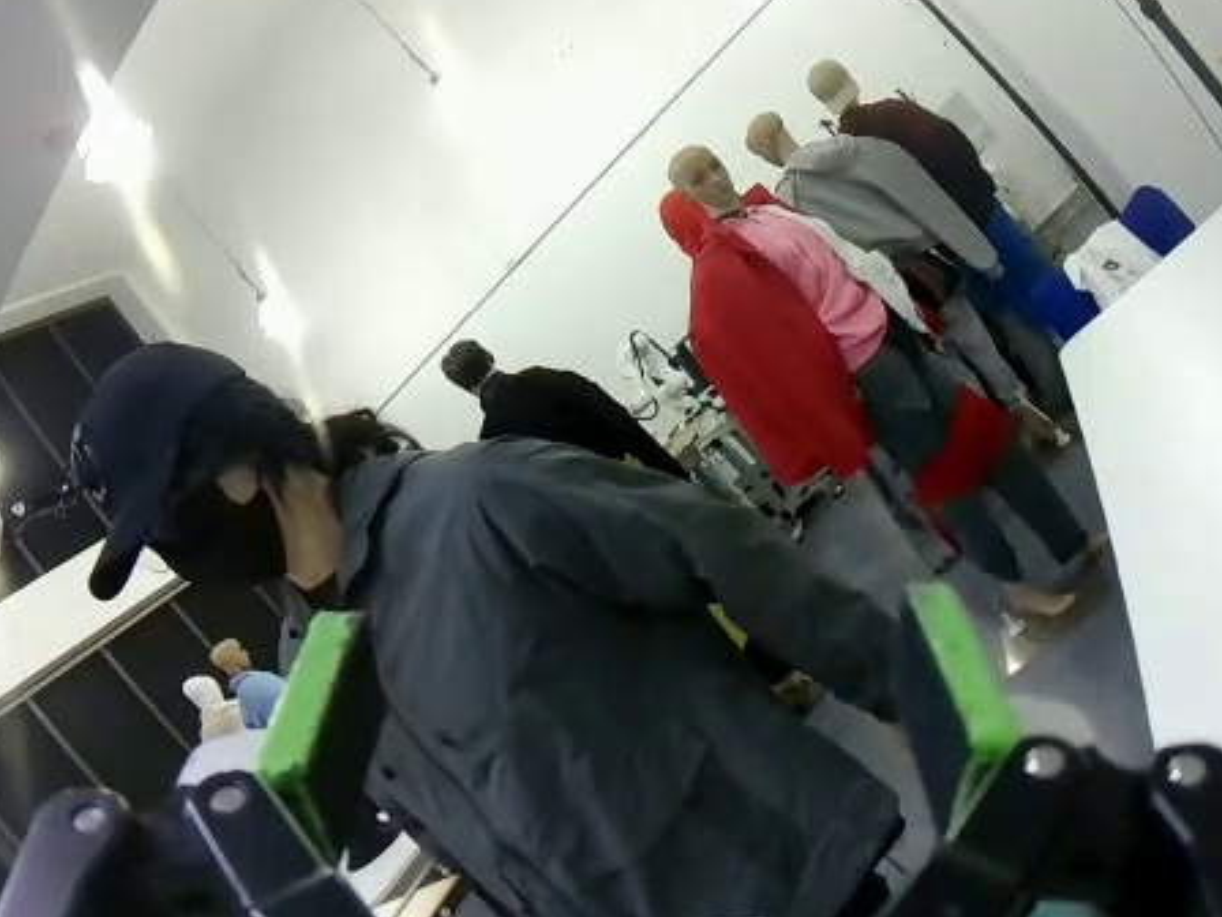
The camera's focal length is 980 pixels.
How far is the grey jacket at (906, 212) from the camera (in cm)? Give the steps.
Physical span ≈ 82.6 cm
Endpoints: (801, 149), (995, 265)
Apparent span = √((995 − 801)² + (265 − 149)²) = 226 px
Depth = focal length × physical span / apparent span = 980 × 82.6 / 226 = 358.2 cm
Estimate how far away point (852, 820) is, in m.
0.87
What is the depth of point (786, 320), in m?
2.52
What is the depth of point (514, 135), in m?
5.38
